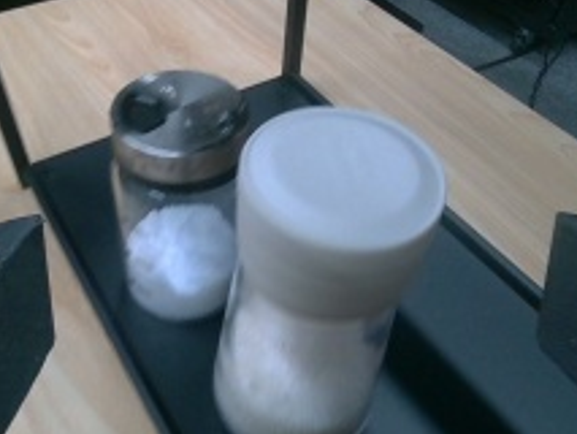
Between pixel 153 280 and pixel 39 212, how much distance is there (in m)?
0.114

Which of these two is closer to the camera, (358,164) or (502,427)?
(358,164)

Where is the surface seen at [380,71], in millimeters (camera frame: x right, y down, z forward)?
(70, -112, 458)

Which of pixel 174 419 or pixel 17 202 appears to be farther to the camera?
pixel 17 202

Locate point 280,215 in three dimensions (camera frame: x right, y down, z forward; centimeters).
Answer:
(-0.3, 0.0, 16.6)

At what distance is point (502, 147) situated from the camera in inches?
15.94

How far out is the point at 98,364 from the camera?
0.899ft

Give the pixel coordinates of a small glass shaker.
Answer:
(182, 193)

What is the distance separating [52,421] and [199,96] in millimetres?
156

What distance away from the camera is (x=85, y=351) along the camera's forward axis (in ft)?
0.910

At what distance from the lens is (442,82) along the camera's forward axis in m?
0.454

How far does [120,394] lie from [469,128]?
0.948 feet

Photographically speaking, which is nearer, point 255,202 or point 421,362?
point 255,202

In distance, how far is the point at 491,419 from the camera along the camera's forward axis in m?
0.271

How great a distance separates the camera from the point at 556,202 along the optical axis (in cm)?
37.3

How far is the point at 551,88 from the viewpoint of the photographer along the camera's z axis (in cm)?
145.3

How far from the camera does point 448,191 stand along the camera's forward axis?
1.220 ft

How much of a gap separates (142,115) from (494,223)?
0.222 metres
